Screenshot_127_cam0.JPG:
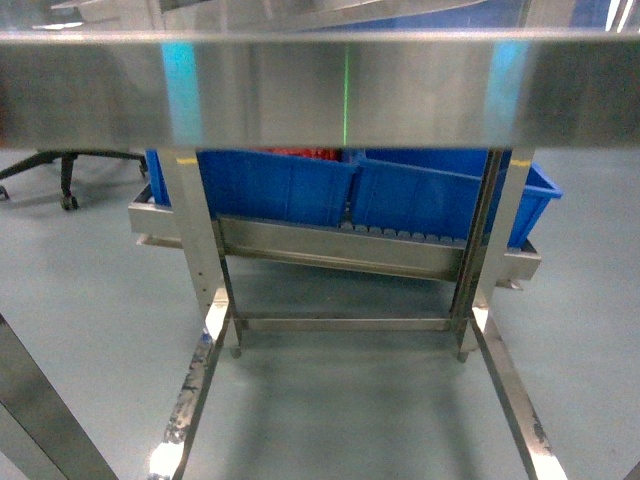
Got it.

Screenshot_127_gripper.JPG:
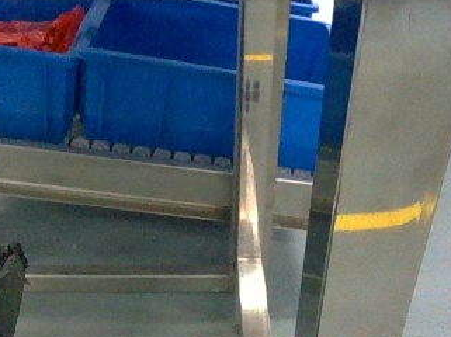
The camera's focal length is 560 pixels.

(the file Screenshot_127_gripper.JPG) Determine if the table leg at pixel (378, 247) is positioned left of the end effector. no
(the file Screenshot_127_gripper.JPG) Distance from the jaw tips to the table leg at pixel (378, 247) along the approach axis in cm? 8.0
